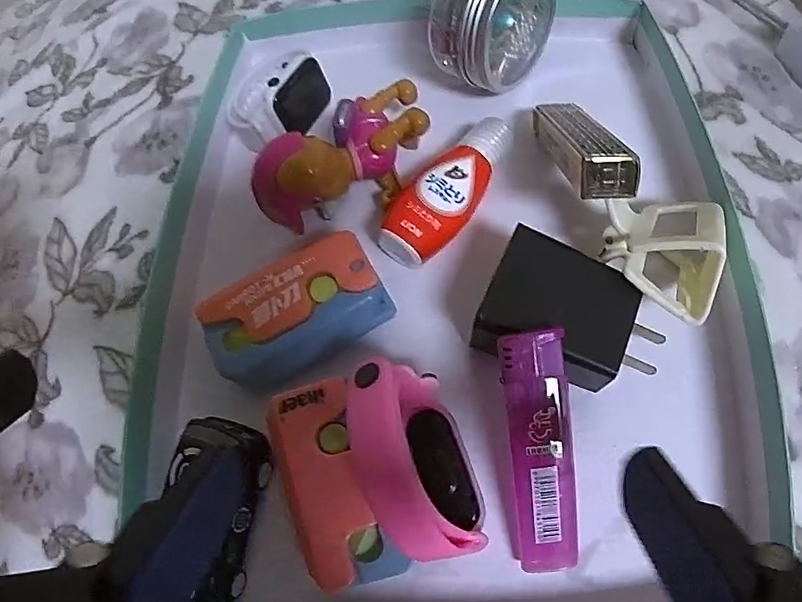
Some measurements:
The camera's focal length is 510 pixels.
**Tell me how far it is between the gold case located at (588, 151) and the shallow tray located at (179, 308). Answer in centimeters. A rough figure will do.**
17

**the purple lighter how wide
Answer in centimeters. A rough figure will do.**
2

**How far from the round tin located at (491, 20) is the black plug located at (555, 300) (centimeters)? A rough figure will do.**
12

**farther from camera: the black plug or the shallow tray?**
shallow tray

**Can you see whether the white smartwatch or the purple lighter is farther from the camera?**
white smartwatch

